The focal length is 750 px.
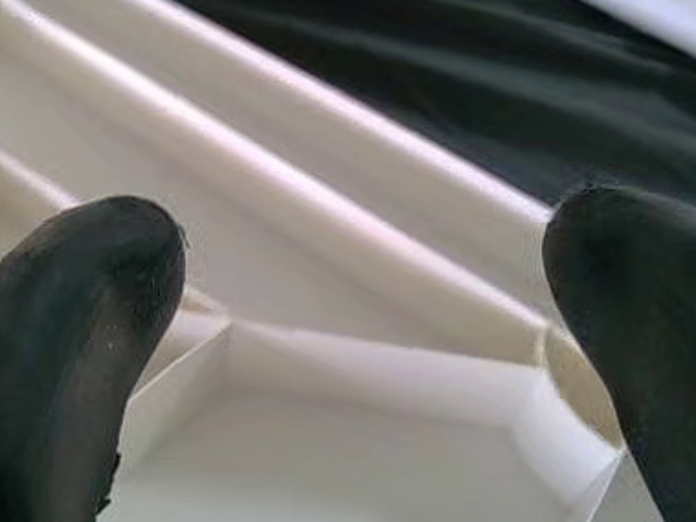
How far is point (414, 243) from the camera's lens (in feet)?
0.874

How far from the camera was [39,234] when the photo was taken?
0.265 feet

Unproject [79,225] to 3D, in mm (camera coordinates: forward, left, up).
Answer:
(83, 30, 4)

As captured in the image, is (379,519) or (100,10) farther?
(100,10)

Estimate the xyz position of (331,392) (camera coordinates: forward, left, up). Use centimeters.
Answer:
(24.6, 0.5, -4.2)

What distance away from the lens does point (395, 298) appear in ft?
0.858

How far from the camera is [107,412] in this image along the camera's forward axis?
0.253 ft

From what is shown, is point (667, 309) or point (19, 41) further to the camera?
point (19, 41)

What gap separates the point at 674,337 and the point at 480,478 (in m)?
0.166

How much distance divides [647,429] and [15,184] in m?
0.259

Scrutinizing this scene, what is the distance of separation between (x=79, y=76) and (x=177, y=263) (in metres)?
0.262

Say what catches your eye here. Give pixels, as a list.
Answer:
- loose white leg (663, 8)

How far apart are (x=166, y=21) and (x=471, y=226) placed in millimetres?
173

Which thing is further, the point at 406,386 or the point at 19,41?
the point at 19,41

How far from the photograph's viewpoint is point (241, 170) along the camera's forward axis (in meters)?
0.291

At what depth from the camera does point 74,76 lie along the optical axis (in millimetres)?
327

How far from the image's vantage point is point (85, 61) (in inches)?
12.71

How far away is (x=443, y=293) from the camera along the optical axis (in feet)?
0.842
